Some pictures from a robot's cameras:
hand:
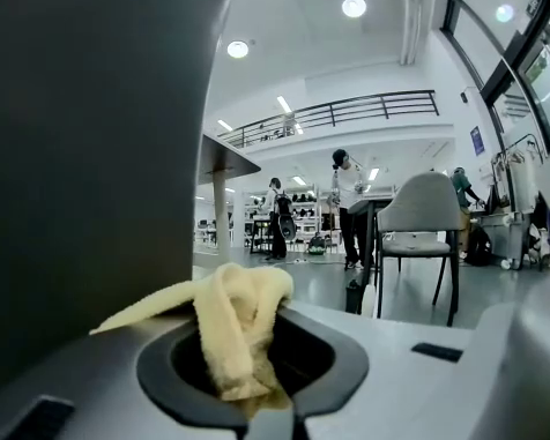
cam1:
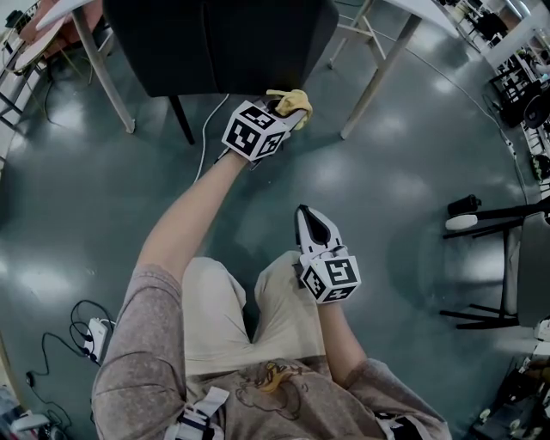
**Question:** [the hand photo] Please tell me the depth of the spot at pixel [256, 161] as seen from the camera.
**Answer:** about 4.69 metres

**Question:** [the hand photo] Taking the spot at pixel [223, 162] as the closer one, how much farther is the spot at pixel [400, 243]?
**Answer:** about 0.43 metres

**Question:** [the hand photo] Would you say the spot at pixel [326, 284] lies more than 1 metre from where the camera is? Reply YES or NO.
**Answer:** YES

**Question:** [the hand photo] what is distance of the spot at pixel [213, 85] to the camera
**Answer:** about 5.26 metres

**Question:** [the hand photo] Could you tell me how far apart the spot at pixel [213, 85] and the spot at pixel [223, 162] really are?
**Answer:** about 7.08 metres

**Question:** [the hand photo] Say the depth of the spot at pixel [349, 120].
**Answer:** about 3.95 metres

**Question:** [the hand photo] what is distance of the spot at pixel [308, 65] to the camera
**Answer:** about 4.36 metres

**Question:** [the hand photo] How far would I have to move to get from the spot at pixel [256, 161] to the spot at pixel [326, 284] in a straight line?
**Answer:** about 3.91 metres

